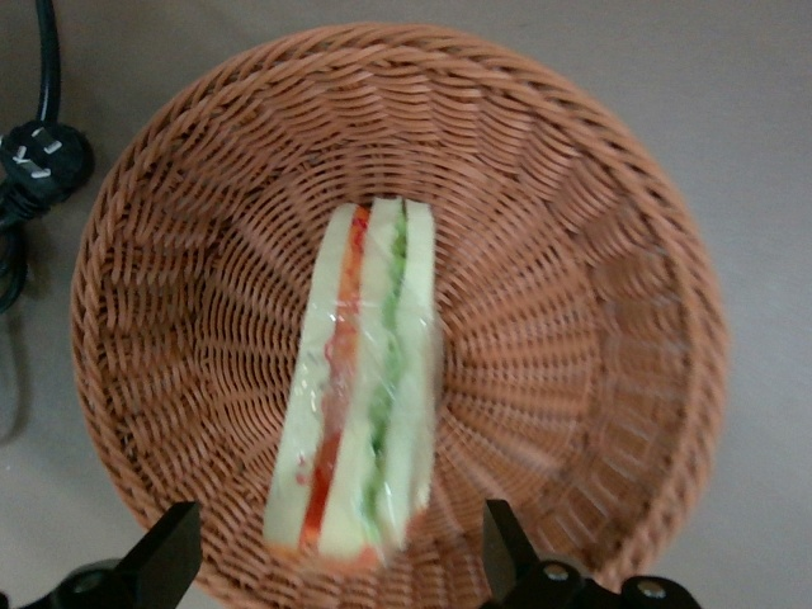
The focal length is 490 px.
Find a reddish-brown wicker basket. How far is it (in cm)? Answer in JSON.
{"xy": [584, 254], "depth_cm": 22.9}
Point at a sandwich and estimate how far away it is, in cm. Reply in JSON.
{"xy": [360, 395], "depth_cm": 18.9}
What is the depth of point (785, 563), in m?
0.26
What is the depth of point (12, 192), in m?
0.25
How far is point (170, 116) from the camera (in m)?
0.21
